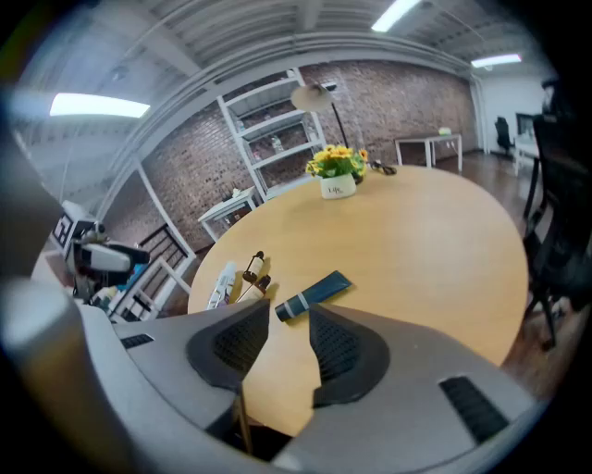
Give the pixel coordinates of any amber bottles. x=255, y=263
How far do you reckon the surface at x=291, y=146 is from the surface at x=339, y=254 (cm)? Measured point to point, the surface at x=291, y=146 and the surface at x=339, y=254 are 232.3 centimetres apart.
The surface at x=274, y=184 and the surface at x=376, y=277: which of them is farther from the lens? Comparing how far the surface at x=274, y=184 and the surface at x=376, y=277 are from the camera, the farther is the surface at x=274, y=184.
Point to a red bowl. No red bowl in view, so I can't say.
